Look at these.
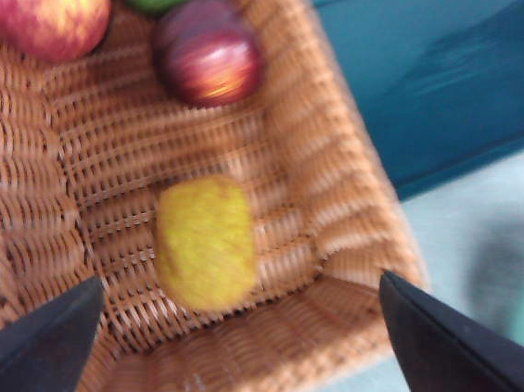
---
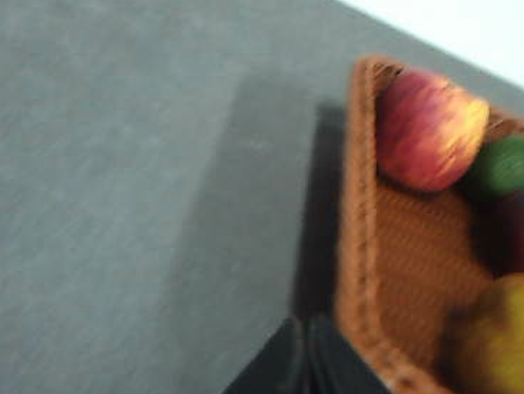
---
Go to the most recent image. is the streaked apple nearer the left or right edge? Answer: right
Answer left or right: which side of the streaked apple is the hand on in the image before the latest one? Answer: right
